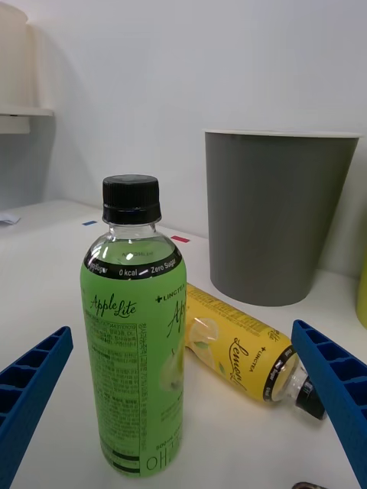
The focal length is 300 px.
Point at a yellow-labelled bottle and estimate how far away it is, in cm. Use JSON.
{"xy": [259, 361], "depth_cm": 24.9}
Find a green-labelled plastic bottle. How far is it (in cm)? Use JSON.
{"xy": [134, 289], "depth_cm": 15.3}
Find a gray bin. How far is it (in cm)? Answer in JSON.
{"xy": [271, 215], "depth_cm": 36.3}
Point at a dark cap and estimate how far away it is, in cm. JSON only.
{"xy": [121, 199], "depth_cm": 15.0}
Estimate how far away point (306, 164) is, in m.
0.329
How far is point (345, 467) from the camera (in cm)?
22.3
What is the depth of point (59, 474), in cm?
21.5
